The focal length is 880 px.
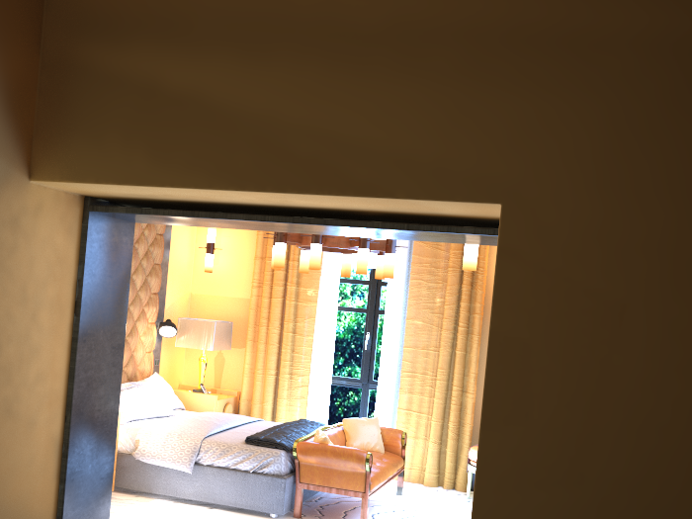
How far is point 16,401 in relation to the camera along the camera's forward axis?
4632mm

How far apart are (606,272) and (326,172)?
136 centimetres

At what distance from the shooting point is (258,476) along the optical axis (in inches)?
261

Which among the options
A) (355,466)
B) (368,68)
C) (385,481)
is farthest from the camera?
(385,481)

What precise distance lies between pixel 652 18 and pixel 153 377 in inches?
233

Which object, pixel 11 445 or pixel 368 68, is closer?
pixel 368 68

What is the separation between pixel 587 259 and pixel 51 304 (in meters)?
2.92

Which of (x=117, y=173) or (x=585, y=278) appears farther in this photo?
(x=117, y=173)

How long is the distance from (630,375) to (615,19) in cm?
154

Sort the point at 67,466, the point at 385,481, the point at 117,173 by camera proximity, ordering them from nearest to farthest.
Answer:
1. the point at 117,173
2. the point at 67,466
3. the point at 385,481

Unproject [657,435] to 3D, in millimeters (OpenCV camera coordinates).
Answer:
(1324, 751, 3779)

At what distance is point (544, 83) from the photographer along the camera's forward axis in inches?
158

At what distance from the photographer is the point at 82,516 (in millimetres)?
5289

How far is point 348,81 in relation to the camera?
4.25 metres

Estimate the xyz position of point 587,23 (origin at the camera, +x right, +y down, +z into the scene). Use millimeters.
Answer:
(1051, -1026, 3997)

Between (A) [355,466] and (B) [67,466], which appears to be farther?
(A) [355,466]

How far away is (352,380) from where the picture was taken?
30.5 feet

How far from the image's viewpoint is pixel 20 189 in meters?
4.58

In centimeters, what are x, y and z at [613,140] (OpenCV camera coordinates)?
(115, -51, 393)

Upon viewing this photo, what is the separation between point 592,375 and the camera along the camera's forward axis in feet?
12.7

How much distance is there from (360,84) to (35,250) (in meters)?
2.00

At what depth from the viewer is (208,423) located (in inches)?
286

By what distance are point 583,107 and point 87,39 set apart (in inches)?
99.8
